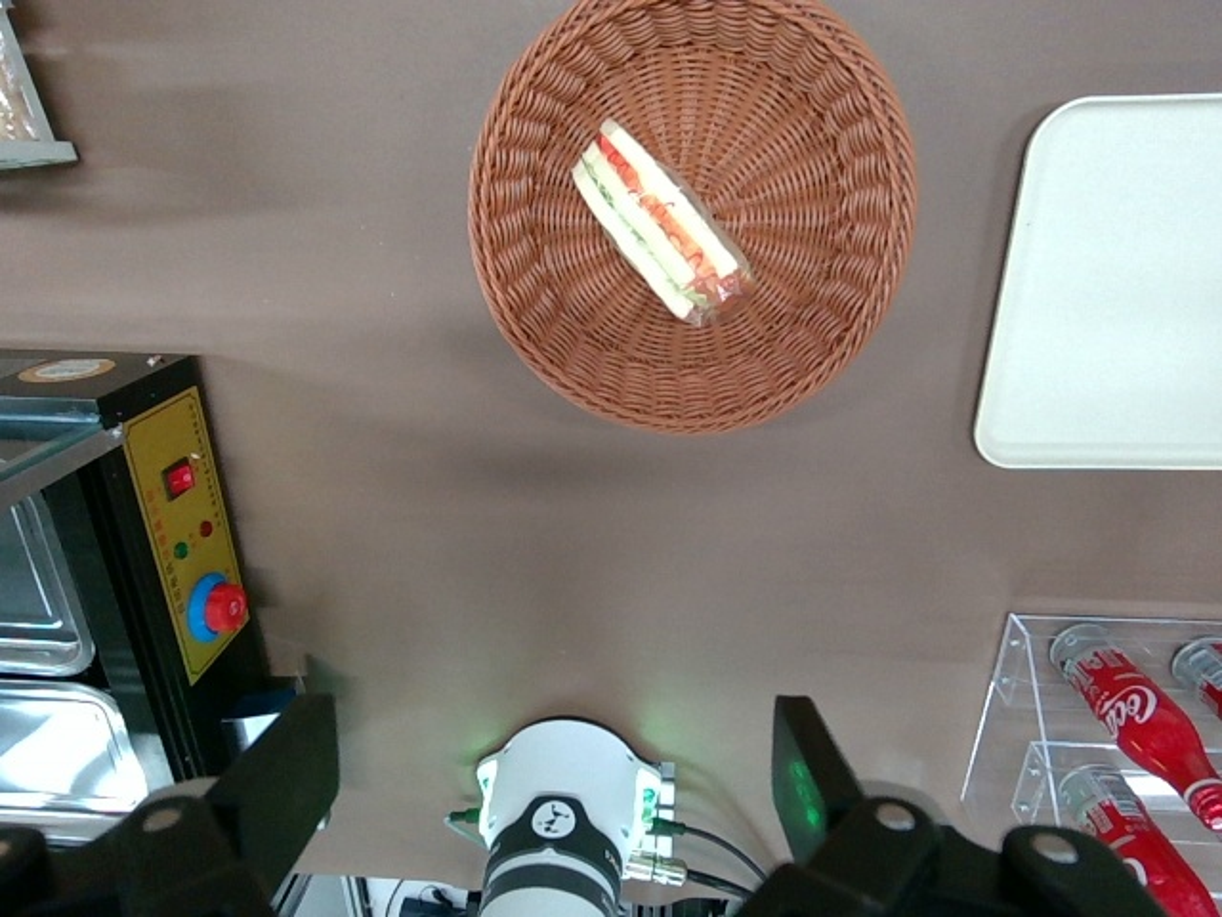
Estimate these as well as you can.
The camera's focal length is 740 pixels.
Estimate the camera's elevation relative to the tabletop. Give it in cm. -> 56.8 centimetres
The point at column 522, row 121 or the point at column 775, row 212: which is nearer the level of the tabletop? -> the point at column 775, row 212
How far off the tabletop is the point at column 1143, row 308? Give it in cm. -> 0.0 centimetres
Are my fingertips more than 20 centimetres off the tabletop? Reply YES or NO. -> YES
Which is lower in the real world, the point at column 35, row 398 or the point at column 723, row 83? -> the point at column 723, row 83
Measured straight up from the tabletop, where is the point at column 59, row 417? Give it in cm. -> 12.1 centimetres
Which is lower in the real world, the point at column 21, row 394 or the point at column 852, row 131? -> the point at column 852, row 131
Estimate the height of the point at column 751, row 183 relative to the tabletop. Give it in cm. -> 1.9 centimetres
